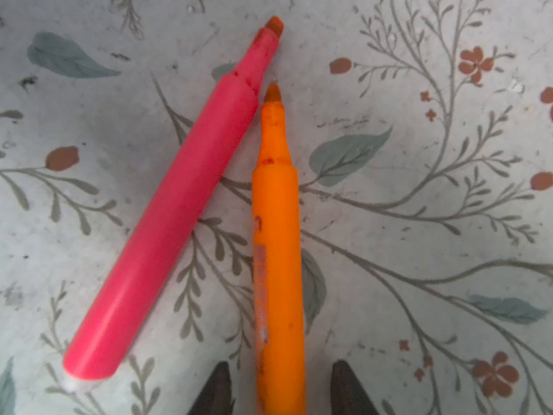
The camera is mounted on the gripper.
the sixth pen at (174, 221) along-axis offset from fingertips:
17 mm
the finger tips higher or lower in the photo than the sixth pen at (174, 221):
lower
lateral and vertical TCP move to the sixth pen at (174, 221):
left by 31 mm, up by 45 mm
